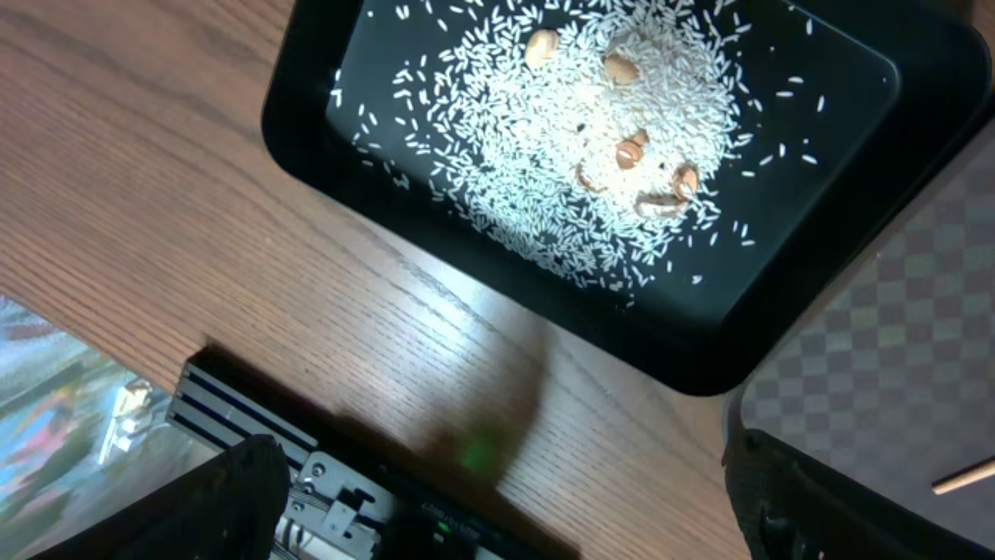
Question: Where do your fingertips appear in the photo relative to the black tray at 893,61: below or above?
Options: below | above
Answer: below

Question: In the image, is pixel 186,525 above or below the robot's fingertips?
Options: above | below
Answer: below

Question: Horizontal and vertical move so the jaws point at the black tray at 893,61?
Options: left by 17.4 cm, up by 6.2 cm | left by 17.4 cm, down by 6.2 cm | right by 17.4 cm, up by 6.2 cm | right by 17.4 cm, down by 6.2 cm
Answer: right by 17.4 cm, up by 6.2 cm

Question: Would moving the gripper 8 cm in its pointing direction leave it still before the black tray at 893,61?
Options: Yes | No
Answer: Yes

